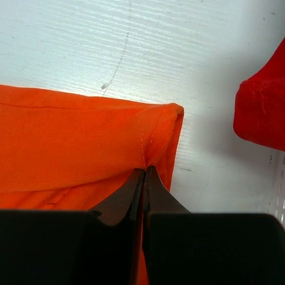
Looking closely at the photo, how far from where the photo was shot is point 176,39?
19.9 cm

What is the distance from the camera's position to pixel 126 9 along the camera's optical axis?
199 mm

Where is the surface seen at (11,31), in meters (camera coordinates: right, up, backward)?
(-0.107, 0.091, -0.196)

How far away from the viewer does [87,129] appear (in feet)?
0.58

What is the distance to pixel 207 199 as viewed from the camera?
0.19 meters

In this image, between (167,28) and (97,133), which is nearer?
(97,133)

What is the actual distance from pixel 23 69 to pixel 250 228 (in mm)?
210

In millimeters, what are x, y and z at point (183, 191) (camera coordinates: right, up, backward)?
(34, -41, -194)

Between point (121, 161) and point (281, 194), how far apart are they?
0.400 ft

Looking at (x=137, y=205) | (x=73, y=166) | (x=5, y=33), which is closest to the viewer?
(x=137, y=205)

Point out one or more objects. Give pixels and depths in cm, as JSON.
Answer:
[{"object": "orange cloth", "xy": [61, 143], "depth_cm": 17.5}]

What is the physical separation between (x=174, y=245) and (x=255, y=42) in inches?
8.67

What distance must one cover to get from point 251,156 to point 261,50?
0.10 meters

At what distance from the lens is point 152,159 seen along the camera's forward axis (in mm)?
169

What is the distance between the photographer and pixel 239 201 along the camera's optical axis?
194 mm

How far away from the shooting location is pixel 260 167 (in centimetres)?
19.6

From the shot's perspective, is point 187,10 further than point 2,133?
Yes

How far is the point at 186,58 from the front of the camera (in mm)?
199
